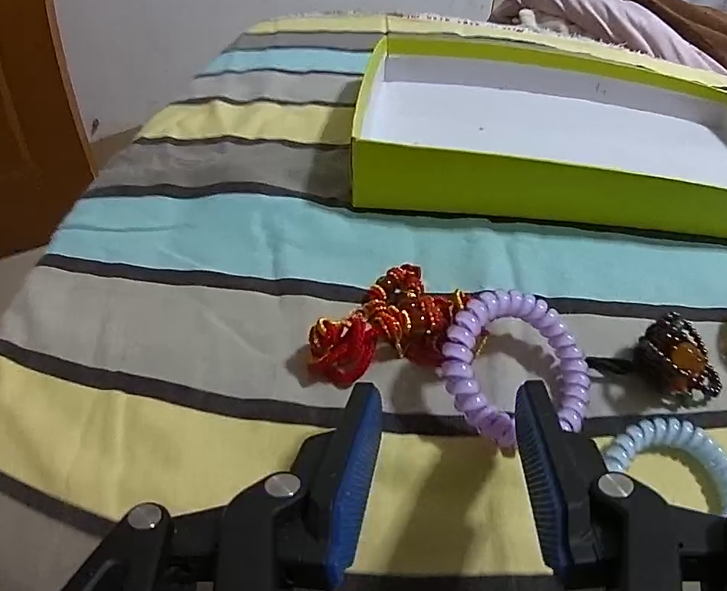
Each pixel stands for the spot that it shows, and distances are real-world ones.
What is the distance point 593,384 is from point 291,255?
0.13 m

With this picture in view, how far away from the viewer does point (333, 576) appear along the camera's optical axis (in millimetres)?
70

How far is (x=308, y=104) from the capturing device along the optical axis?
0.28 meters

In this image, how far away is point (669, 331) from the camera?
0.14 metres

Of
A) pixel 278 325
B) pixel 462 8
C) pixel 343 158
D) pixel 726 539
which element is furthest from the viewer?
pixel 462 8

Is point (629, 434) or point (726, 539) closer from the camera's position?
point (726, 539)

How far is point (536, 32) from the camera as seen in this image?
15.67 inches

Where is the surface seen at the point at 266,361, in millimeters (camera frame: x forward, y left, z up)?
(160, 34, -23)

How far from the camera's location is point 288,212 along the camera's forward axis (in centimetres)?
20.8

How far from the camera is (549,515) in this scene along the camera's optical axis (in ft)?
0.25

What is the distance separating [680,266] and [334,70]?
26.9 centimetres

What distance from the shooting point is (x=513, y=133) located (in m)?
0.25

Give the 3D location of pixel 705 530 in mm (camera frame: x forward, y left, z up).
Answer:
(60, -59, -44)

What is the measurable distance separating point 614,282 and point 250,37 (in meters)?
0.38

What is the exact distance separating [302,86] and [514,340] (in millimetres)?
234

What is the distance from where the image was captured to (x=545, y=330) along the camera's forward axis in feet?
0.49

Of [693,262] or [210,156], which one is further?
[210,156]

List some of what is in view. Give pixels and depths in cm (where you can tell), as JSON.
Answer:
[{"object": "green box", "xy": [531, 186], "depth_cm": 18.8}, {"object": "purple coil hair tie", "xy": [561, 345]}, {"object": "pale blue coil tie", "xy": [722, 460]}, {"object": "striped bed", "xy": [185, 236], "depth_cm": 20.1}]
